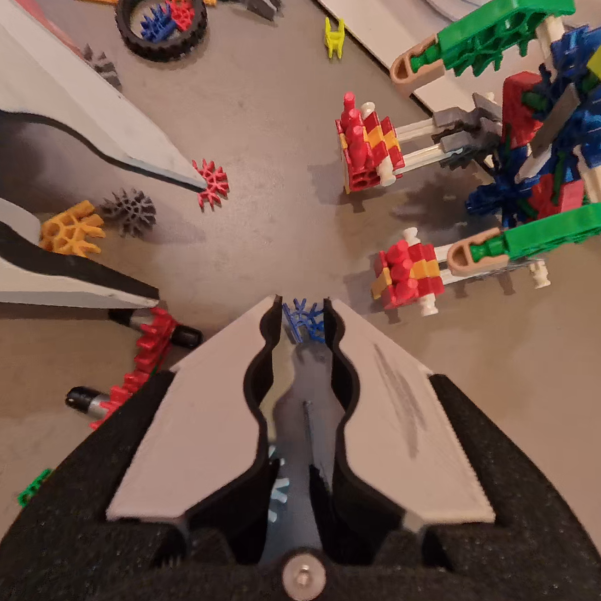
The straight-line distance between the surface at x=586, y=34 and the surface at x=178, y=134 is 0.157 m.
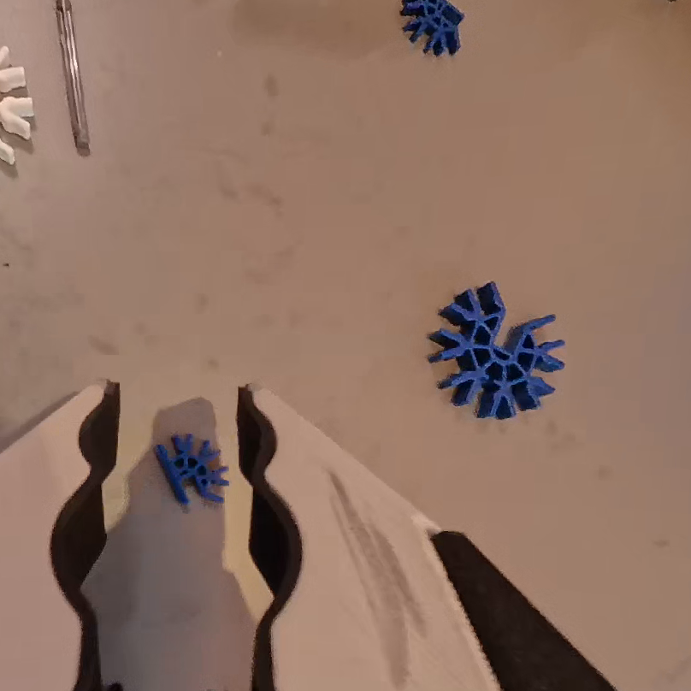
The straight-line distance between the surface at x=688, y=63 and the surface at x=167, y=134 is 0.168 m.
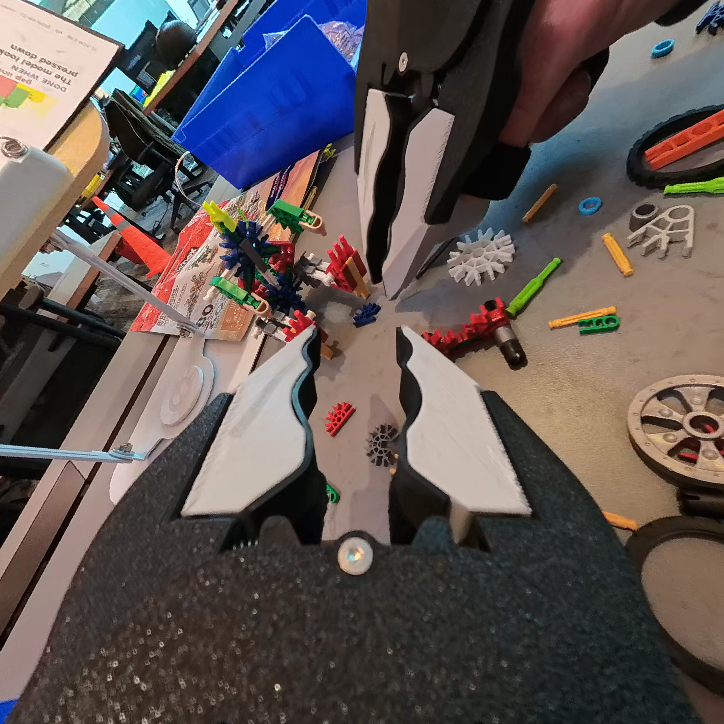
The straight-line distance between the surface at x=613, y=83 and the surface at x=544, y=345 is 0.182 m.
